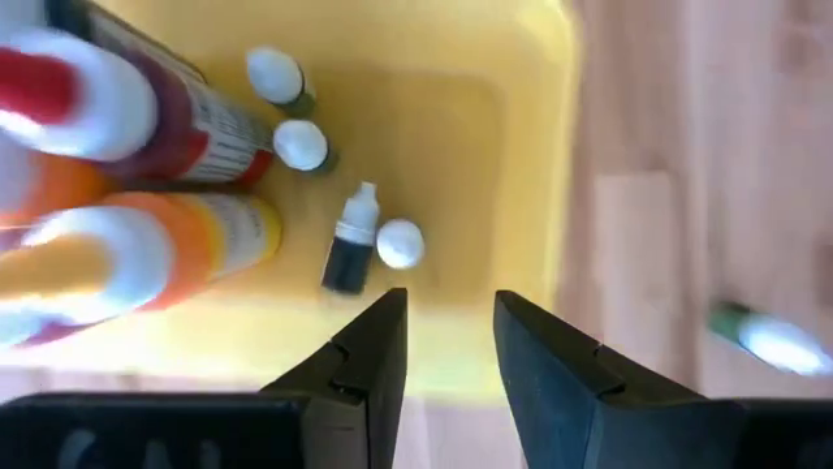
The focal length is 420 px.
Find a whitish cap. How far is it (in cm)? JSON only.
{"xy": [400, 242], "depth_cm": 16.8}
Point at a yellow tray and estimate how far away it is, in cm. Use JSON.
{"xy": [444, 76], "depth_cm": 19.0}
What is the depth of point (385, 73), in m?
0.190
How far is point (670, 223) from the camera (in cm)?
19.4
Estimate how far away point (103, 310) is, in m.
0.101
